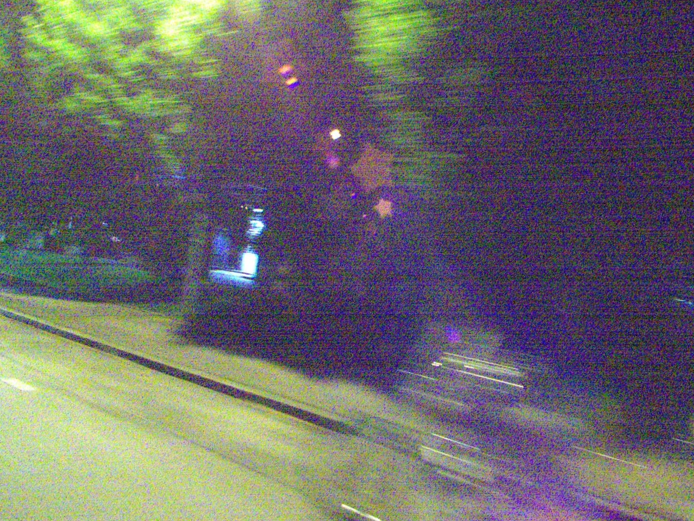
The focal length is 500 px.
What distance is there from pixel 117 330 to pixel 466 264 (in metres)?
5.80

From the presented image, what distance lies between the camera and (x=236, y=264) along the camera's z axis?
33544 millimetres

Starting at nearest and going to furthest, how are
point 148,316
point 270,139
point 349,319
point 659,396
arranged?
point 659,396 → point 270,139 → point 148,316 → point 349,319

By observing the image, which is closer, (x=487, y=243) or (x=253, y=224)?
(x=487, y=243)

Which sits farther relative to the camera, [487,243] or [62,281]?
[62,281]

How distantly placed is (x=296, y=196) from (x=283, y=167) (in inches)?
22.4

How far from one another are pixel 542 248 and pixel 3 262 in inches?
707

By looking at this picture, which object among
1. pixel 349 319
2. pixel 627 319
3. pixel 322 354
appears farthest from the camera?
pixel 627 319

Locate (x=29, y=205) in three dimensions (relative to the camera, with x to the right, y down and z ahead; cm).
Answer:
(-911, -151, 1563)

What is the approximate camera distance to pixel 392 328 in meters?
10.5

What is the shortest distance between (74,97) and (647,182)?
11.5 meters

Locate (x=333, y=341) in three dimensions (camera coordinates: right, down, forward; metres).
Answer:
(-0.23, 1.40, 9.09)

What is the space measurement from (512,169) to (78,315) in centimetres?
800

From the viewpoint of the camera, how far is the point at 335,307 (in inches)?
516

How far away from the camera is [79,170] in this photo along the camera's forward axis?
1178 cm

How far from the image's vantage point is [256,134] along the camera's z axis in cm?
882

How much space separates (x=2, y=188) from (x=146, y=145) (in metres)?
7.01

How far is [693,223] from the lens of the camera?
5740mm

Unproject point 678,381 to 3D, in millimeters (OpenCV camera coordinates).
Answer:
(5337, 1870, 7598)

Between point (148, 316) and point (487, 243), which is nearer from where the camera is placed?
point (487, 243)

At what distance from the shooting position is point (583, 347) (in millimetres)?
10621

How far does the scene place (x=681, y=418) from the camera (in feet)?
19.3

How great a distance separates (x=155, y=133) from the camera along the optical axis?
1126cm
